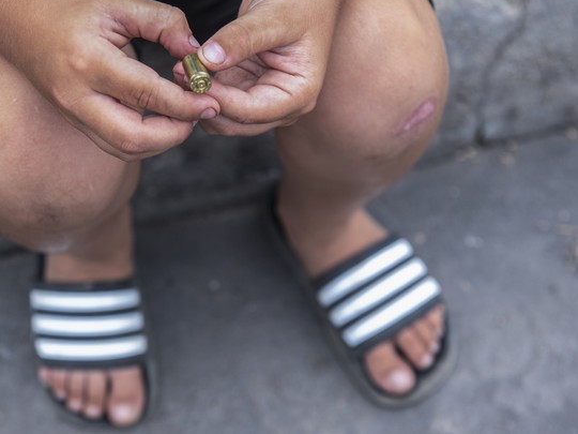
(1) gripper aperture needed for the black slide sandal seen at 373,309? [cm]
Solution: Looks like 9.0 centimeters.
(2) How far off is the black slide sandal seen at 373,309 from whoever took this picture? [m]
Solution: It's about 0.814 meters away.
